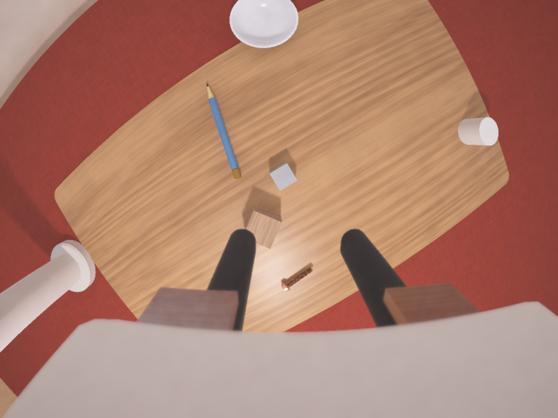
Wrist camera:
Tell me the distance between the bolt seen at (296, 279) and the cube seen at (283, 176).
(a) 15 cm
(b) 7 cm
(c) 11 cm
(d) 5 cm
(a)

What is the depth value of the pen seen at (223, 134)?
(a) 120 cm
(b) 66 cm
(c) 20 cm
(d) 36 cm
(d)

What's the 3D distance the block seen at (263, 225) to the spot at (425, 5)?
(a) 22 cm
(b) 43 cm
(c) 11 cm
(b)

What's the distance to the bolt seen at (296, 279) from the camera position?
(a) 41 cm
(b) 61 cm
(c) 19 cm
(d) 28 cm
(a)

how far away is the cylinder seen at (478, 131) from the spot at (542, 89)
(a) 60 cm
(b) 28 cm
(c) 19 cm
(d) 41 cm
(b)

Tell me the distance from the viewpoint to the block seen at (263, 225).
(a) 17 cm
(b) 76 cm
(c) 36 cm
(c)

